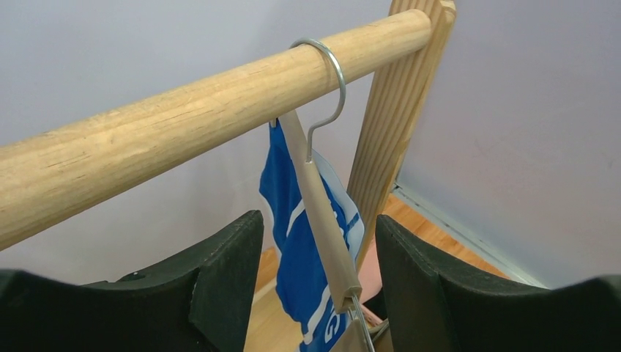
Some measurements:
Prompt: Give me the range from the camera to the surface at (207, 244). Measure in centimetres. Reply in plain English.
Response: It's 10.2 cm away.

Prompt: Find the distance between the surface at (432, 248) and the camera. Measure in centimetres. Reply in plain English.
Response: Approximately 9.8 cm.

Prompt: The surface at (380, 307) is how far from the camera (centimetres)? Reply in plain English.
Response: That's 60.3 cm.

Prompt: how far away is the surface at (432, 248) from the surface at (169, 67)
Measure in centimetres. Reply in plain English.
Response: roughly 37.9 cm

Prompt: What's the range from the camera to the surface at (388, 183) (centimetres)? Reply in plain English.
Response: Roughly 32.7 cm.

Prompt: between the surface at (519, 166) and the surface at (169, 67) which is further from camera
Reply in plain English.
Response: That would be the surface at (519, 166).

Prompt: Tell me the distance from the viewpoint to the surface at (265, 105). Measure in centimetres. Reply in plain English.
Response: I'd estimate 14.1 cm.

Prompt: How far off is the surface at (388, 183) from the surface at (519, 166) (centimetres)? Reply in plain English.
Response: Just about 51.5 cm.

